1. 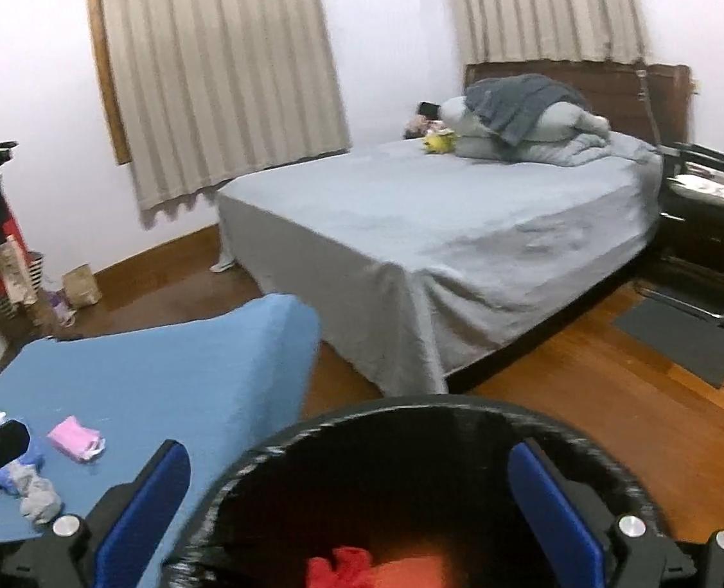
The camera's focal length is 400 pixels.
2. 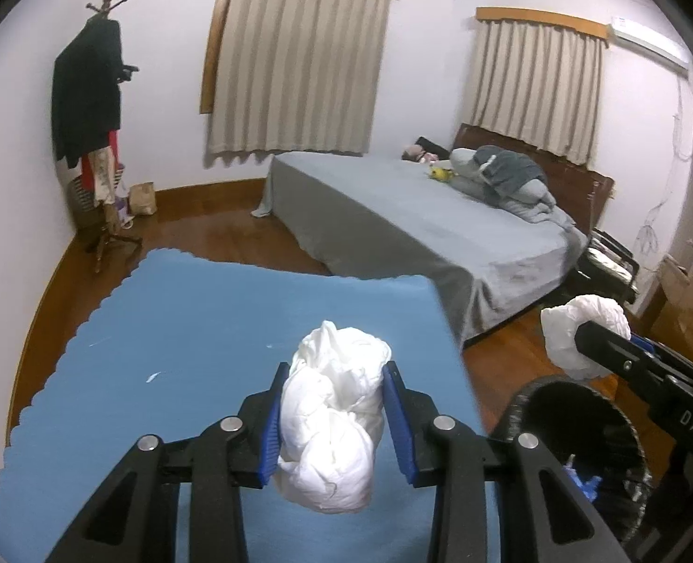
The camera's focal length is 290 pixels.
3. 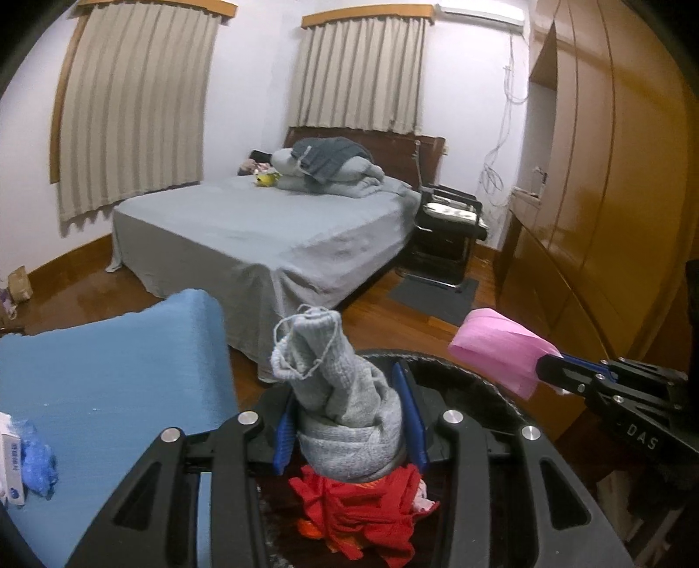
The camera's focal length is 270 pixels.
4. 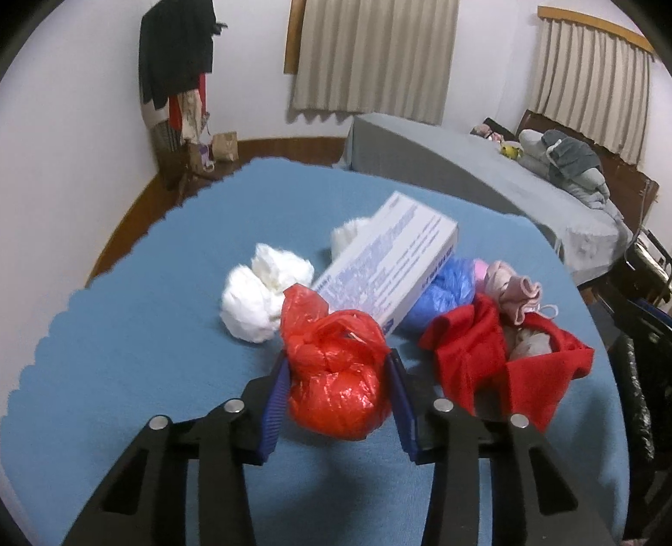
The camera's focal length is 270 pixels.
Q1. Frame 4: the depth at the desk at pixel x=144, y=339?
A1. Looks like 161 mm.

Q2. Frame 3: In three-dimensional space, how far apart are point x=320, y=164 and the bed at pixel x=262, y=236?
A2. 926 mm or so.

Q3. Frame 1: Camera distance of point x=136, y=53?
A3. Estimated at 1820 mm.

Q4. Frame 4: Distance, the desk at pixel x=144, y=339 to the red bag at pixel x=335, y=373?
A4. The distance is about 159 mm.

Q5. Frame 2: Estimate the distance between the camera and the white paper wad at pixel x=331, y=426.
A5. Its depth is about 83 mm.

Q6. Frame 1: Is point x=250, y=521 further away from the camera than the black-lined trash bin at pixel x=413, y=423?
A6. nope

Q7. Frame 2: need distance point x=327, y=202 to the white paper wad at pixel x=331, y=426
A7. Looks like 1399 mm.

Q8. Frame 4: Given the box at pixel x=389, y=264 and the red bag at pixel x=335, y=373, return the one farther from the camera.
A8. The box is the farther one.

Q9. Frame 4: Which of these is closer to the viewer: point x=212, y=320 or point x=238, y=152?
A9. Point x=212, y=320 is closest.

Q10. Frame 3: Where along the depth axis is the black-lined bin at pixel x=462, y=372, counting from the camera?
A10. 331 mm.

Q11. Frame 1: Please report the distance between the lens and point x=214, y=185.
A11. It's about 2436 mm away.

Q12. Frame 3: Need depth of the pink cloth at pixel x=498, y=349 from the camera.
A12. It's roughly 153 mm from the lens.

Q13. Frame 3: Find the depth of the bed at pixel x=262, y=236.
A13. The depth is 843 mm.

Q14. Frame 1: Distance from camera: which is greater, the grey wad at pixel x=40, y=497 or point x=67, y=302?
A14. Probably point x=67, y=302.

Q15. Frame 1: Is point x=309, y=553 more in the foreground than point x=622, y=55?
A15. yep

